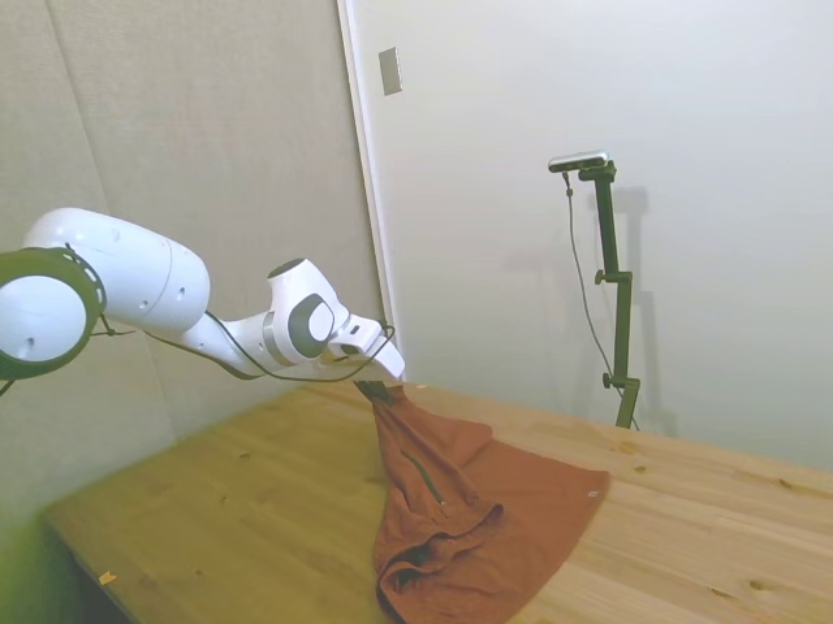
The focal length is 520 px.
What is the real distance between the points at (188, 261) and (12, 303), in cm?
21.0
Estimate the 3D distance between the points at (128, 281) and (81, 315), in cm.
10.0
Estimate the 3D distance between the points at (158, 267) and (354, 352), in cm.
37.6
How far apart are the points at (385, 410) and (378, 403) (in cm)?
2.0
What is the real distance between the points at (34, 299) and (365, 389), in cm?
62.7
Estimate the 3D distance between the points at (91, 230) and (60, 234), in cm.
2.6
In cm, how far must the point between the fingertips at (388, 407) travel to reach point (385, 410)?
1.3
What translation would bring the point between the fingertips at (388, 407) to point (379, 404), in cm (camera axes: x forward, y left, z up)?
-1.4, 1.7, 0.8
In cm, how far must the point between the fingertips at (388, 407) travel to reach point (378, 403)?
2.6
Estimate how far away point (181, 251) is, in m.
0.591
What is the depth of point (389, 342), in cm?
88.5
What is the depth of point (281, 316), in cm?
77.0
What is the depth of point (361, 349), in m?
0.850
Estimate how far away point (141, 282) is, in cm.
53.9
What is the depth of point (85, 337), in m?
0.443
